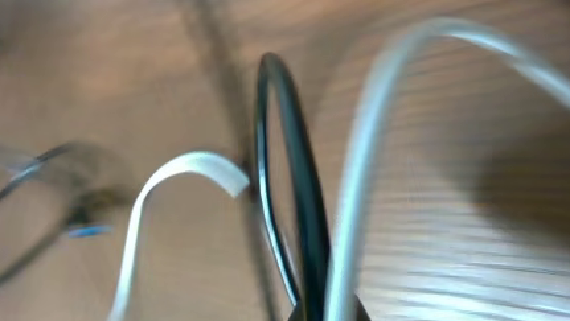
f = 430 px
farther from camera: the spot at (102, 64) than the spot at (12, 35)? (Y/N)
N
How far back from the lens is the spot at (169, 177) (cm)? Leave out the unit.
22.4
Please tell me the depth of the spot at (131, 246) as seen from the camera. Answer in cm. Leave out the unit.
25.0
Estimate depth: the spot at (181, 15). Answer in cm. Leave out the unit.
21.4
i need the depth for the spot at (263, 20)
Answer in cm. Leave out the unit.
17.9
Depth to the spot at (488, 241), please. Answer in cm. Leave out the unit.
12.1
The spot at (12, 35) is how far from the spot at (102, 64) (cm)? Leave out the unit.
14.0
